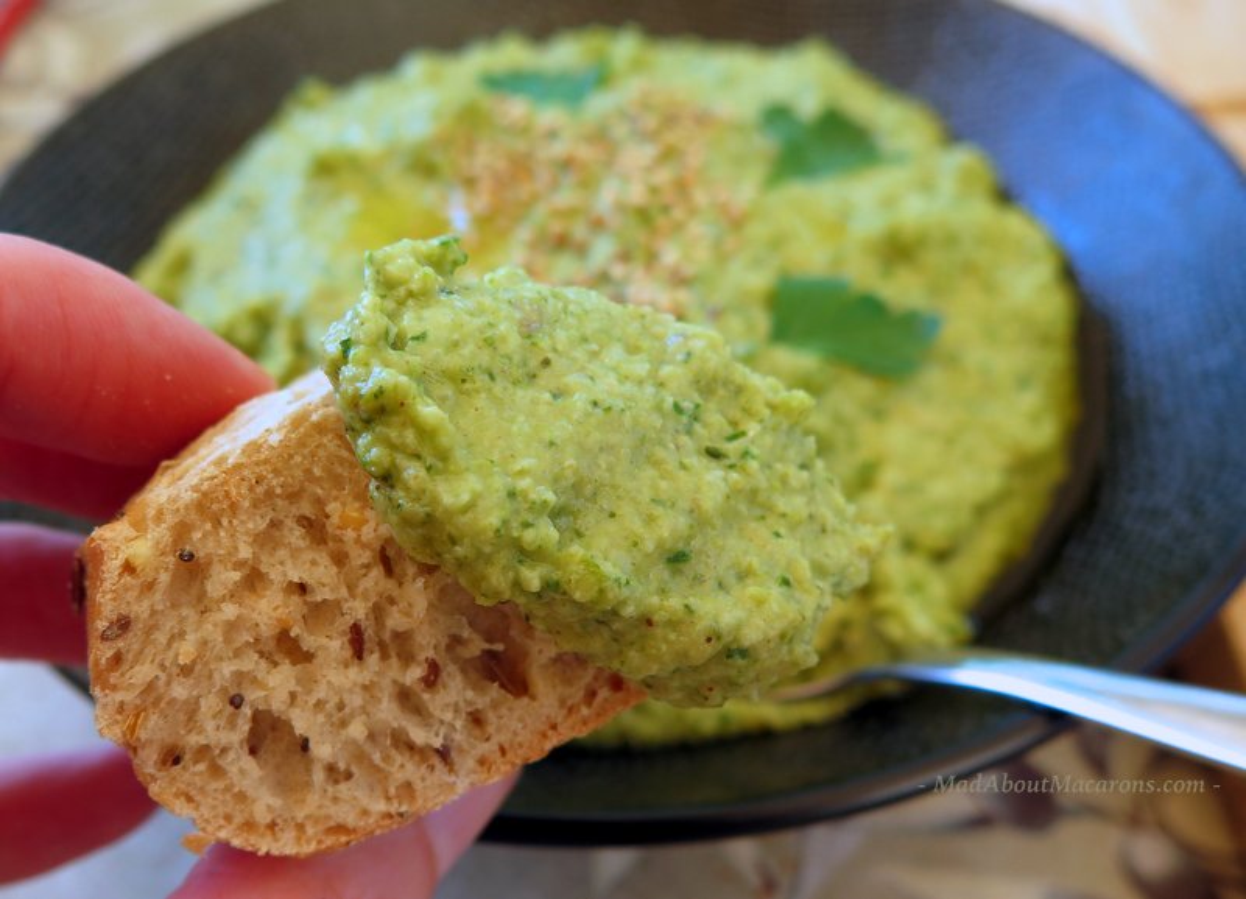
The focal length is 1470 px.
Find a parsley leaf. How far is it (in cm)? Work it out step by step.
Pixel: (851, 326)
Opposite edges: (773, 303), (925, 349)
Size in pixels = sqrt((925 - 773)^2 + (349 - 303)^2) = 159 px
True size: about 2.6 cm
Distance from the camera = focal length * true size / size in pixels = 1470 * 2.6 / 159 = 24.0 cm
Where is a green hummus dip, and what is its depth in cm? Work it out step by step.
Pixel: (706, 254)
Opposite edges: (285, 114), (1072, 418)
Size in pixels = sqrt((1072 - 285)^2 + (418 - 114)^2) = 844 px
True size: about 14.6 cm
Distance from the camera = focal length * true size / size in pixels = 1470 * 14.6 / 844 = 25.4 cm
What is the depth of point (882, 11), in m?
0.307
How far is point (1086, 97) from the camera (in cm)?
28.2
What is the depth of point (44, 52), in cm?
34.3
